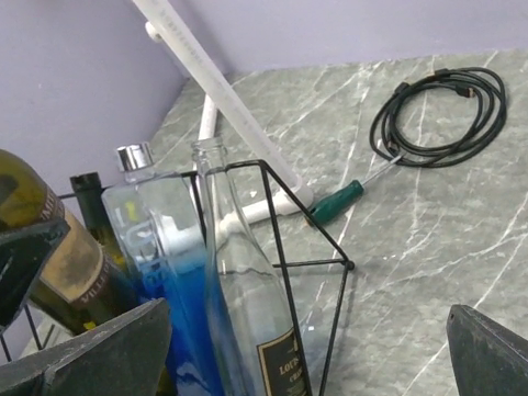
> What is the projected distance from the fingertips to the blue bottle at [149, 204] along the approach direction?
approx. 24.4 centimeters
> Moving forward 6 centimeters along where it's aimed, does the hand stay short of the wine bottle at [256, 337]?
yes
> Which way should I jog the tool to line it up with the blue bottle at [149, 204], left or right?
left
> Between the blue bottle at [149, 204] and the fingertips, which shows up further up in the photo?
the blue bottle at [149, 204]
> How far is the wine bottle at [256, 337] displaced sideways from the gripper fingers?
5.7 centimeters to the left
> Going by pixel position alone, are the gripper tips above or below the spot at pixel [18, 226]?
below
